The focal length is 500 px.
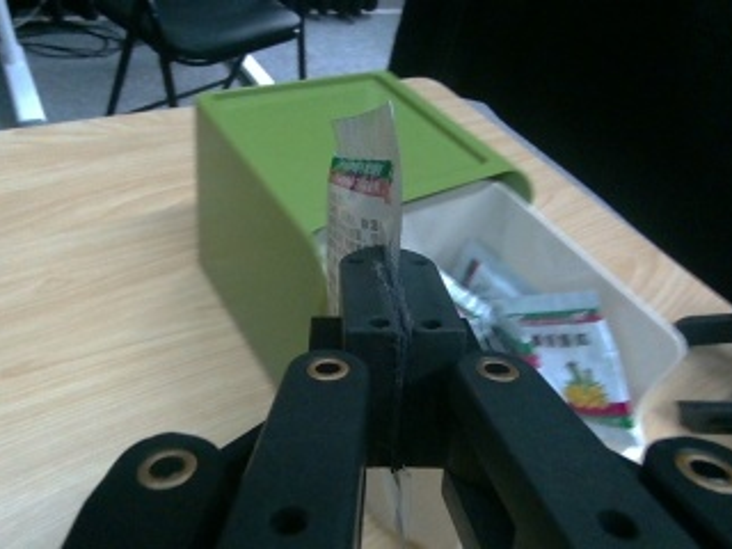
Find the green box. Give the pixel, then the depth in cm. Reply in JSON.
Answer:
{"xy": [309, 161], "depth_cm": 24.8}

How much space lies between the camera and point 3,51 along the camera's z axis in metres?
1.45

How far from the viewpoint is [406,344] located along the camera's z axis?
0.08m

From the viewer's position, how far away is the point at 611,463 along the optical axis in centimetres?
5.7

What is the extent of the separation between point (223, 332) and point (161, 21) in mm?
903

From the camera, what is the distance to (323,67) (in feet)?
6.31

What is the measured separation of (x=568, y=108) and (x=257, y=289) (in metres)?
1.39

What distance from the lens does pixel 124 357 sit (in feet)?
0.94

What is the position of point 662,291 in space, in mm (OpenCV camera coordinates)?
(256, 15, 445)

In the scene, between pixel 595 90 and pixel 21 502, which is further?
pixel 595 90

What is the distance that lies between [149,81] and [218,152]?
1.59 meters

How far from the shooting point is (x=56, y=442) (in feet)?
0.81

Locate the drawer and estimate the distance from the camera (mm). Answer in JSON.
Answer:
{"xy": [584, 284], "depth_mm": 265}

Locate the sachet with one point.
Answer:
[362,191]

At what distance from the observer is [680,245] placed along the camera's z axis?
1240 mm

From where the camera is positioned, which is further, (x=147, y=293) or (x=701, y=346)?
(x=701, y=346)

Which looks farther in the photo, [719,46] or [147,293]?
[719,46]

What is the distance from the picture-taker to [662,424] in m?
0.34

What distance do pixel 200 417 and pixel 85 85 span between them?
1.66 metres

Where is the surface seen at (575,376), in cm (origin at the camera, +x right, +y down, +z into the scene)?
(11.0, 5.4, 26.7)
